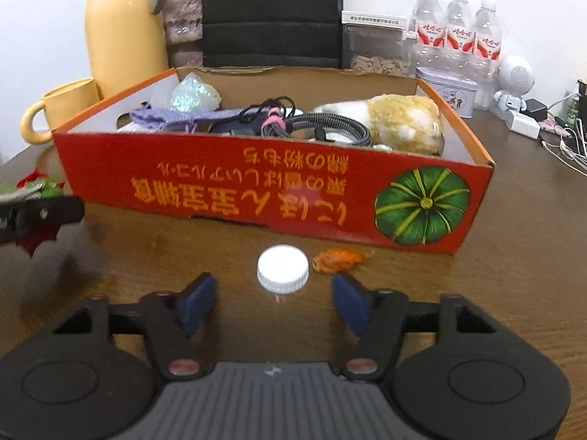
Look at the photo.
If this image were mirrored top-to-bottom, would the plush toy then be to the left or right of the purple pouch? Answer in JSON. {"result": "right"}
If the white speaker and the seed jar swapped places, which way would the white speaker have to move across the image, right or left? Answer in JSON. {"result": "left"}
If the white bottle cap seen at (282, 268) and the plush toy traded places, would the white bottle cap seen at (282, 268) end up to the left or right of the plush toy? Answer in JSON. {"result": "right"}
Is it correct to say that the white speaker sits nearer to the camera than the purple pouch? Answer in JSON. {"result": "no"}
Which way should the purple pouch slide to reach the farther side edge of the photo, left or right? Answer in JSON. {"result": "right"}
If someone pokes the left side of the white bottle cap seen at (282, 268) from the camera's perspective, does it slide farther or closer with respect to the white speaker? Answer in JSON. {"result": "closer"}
